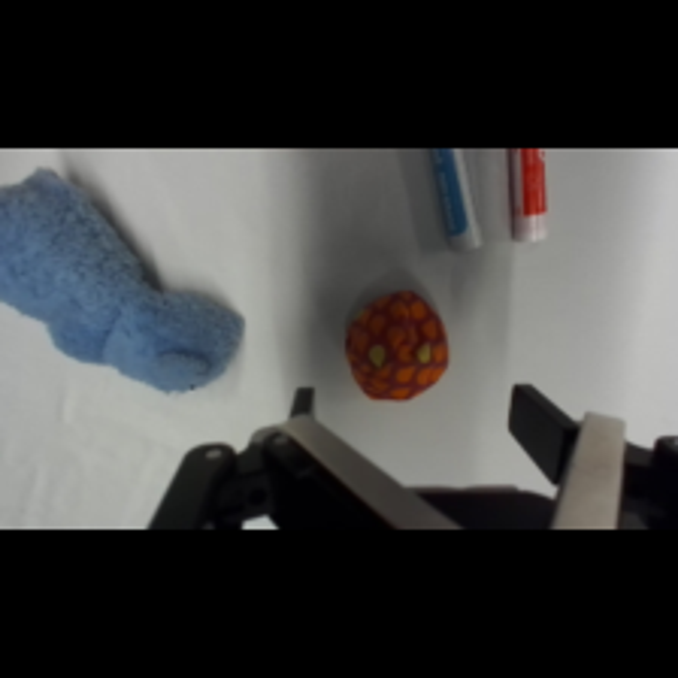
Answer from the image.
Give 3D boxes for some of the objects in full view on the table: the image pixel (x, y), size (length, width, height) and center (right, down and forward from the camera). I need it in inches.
- orange patterned ball: [398, 349]; [2.4, 2.3, 1.9]; [1.4, 0.1, 9.2] in

